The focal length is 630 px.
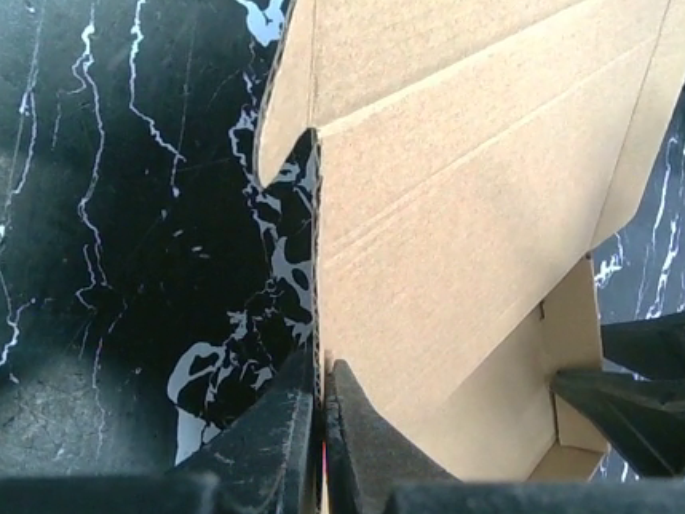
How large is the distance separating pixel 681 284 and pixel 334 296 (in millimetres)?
486

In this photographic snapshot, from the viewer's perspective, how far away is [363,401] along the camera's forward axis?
11.2 cm

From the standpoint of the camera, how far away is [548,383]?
0.350 metres

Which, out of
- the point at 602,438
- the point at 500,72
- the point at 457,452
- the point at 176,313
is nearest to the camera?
the point at 500,72

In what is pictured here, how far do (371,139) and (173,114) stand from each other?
0.240 feet

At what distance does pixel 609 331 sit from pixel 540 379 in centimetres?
4.7

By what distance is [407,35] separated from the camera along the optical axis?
0.397ft

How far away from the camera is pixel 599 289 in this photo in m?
0.402

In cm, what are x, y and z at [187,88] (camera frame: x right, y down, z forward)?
(-4.3, -4.7, 17.6)

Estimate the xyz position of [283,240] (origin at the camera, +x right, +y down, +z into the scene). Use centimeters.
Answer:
(-1.9, -0.5, 20.6)

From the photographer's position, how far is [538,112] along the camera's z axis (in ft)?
0.603

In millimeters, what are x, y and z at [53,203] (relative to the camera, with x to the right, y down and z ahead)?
(-71, -13, 152)

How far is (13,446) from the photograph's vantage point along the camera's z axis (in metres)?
0.149

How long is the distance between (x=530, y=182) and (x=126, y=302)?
128mm

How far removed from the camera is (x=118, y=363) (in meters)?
0.168

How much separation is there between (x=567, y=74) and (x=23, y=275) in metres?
0.160

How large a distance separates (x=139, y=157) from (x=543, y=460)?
298mm

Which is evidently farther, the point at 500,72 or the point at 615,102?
the point at 615,102

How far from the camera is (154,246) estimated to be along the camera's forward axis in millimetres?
173

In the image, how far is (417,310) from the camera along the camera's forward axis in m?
0.173

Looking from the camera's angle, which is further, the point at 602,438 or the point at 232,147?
the point at 602,438

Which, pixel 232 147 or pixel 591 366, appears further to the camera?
pixel 591 366

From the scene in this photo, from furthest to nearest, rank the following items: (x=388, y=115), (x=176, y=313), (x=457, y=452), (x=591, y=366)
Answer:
(x=591, y=366) > (x=457, y=452) > (x=176, y=313) > (x=388, y=115)
